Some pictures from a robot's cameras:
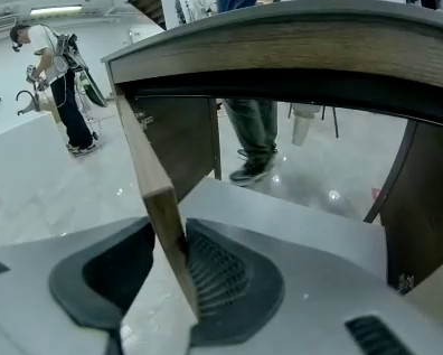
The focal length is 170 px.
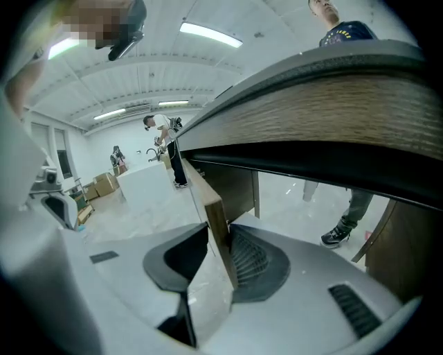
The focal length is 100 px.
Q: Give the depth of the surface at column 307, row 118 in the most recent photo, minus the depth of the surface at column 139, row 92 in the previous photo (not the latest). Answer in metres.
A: -0.23
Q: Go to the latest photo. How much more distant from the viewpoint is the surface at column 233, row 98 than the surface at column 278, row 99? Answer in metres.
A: 0.04
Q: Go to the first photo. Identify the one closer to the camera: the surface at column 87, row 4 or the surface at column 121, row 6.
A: surface at column 87, row 4
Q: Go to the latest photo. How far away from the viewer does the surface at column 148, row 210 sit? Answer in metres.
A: 1.30
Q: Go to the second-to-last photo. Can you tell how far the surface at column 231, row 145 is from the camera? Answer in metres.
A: 1.42
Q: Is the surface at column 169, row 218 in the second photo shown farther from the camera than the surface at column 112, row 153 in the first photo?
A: no
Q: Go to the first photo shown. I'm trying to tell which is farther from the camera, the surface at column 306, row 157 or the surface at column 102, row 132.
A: surface at column 102, row 132
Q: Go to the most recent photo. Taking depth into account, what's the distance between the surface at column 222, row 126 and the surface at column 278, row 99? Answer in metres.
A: 0.09
